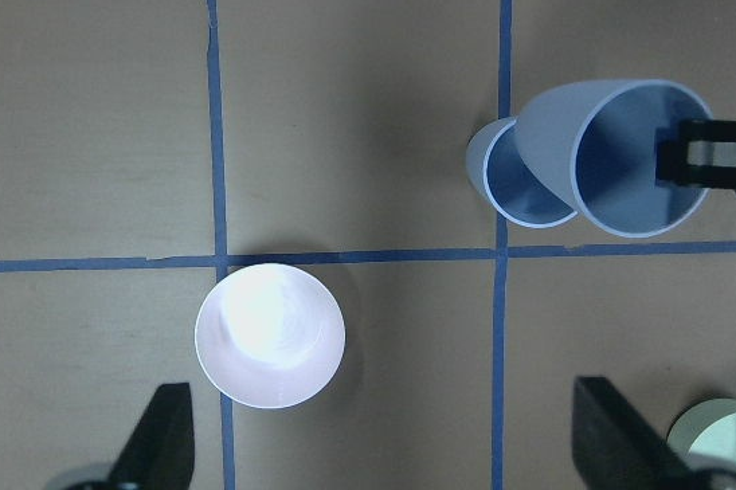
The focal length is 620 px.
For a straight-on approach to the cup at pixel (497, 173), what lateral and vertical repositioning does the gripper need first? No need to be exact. Right 11 centimetres, then up 2 centimetres
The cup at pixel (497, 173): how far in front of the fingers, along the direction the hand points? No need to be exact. Roughly 32 centimetres
